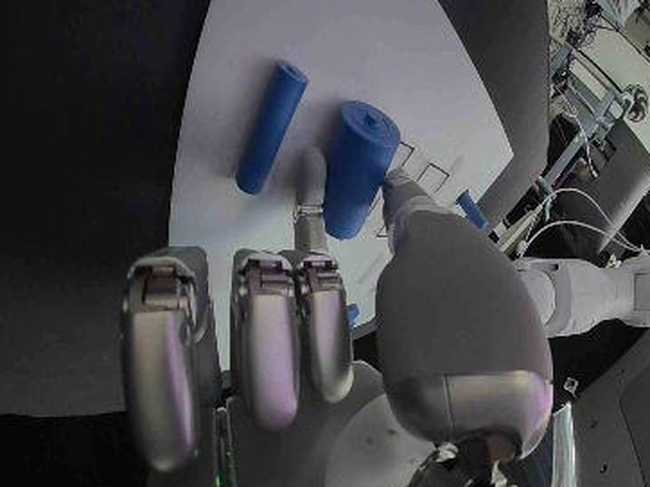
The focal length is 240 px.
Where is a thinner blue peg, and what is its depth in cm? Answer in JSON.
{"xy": [270, 126], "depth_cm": 9.3}
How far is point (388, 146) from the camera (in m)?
0.11
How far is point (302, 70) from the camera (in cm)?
9.8
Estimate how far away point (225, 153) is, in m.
0.10
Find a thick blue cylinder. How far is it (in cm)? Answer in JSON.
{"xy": [354, 168], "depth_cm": 11.5}
